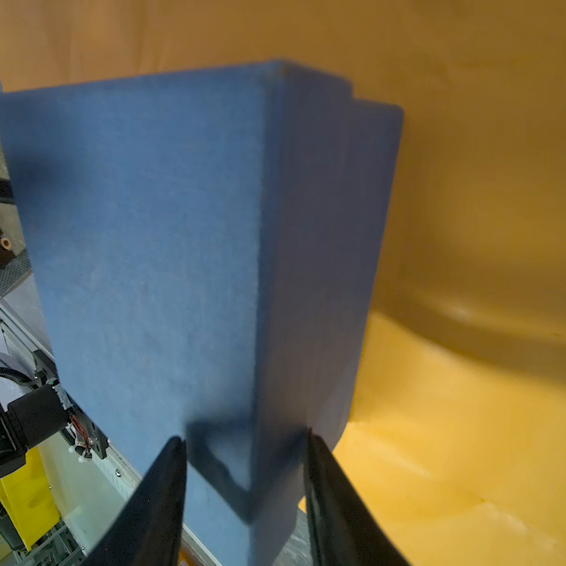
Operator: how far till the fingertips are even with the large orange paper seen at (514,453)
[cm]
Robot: roughly 0.8 centimetres
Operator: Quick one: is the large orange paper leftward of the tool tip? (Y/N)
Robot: N
